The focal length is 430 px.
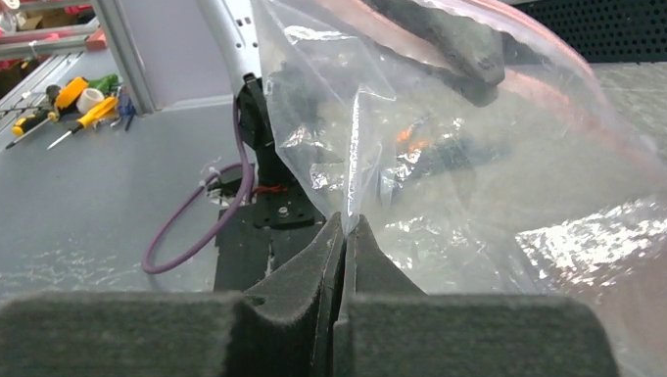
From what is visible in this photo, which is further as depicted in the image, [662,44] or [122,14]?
[122,14]

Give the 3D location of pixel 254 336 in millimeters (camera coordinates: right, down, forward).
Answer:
(-7, 14, 41)

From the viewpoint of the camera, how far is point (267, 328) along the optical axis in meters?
0.043

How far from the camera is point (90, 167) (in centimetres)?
65.7

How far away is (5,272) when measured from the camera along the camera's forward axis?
1.630ft

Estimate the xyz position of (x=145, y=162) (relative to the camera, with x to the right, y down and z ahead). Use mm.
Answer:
(-278, -40, 652)

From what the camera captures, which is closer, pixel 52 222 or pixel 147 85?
pixel 52 222

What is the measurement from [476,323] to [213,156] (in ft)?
2.115

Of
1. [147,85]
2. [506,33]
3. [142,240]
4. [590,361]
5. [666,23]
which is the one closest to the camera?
[590,361]

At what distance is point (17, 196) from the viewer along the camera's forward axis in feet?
2.021

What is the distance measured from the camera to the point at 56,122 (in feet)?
2.560

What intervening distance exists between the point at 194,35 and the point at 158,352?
796 millimetres

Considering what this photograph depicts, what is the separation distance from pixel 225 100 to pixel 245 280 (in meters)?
0.448

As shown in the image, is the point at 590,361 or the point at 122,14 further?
the point at 122,14

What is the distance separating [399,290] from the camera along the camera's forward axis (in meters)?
0.081

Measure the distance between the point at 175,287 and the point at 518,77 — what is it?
1.304 ft

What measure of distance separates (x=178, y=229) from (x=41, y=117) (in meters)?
0.454

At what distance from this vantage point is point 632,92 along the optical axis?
0.689 m

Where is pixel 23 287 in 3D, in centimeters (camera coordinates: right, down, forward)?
(-32.6, 10.4, 47.5)

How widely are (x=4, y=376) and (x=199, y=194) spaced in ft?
1.844

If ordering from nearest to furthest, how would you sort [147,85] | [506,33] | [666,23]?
1. [506,33]
2. [666,23]
3. [147,85]

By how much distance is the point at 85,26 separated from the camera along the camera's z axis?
122.0 cm

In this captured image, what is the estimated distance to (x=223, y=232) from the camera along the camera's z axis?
20.01 inches
